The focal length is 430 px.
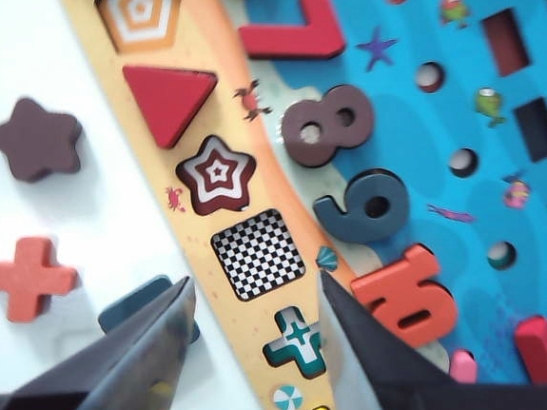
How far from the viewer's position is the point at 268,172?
0.193m

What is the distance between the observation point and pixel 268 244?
7.87 inches

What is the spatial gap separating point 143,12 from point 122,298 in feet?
0.413

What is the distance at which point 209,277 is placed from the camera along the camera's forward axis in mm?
200

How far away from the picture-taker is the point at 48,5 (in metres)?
0.192

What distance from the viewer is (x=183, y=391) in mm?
208

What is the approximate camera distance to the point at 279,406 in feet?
0.679

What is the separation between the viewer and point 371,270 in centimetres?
19.7

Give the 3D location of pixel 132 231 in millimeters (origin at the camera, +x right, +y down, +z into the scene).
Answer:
(-64, 12, 199)

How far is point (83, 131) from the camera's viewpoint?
19.6 cm

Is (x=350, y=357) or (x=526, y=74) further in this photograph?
(x=526, y=74)

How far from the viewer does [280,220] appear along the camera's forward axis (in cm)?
19.9

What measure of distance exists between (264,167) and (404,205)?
0.063m

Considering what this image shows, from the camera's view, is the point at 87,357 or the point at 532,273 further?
the point at 532,273

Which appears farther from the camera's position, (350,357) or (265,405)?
(265,405)

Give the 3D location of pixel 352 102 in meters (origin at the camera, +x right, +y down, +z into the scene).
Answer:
(0.033, -0.043, 0.181)

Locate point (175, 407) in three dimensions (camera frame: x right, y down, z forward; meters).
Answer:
(-0.047, 0.097, 0.208)

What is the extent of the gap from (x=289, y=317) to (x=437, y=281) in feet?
0.230

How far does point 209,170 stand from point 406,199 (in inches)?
3.49

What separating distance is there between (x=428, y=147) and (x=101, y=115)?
146 millimetres
